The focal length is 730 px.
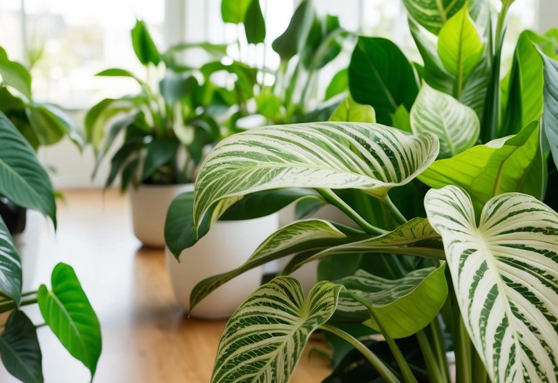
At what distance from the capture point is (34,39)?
3090mm

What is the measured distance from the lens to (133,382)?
1909mm

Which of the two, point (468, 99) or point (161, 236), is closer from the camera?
point (468, 99)

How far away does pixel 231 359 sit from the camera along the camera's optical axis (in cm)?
74

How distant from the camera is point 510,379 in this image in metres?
0.51

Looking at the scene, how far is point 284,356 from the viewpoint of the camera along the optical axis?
2.32 ft

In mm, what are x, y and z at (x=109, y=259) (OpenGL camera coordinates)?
(-778, -312, -3350)

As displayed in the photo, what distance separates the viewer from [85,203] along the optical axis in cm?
519

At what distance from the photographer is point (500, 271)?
0.58 meters

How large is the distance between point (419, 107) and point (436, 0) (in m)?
0.19

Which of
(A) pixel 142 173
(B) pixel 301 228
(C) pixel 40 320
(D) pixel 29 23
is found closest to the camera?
(B) pixel 301 228

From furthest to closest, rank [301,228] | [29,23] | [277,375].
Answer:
1. [29,23]
2. [301,228]
3. [277,375]

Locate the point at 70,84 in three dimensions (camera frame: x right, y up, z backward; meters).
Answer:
(-1.76, 0.90, -6.12)

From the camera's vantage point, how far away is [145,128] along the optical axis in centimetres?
335

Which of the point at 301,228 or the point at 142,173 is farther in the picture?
the point at 142,173

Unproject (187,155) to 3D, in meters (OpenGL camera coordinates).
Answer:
(-0.41, 0.16, -3.24)

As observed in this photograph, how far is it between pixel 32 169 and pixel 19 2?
16.9 feet

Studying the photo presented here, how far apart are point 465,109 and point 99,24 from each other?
227 inches

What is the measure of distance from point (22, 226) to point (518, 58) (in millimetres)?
2768

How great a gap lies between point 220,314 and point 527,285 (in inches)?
74.2

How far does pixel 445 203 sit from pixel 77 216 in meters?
4.26

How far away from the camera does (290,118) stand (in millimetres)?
2644

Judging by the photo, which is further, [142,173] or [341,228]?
[142,173]
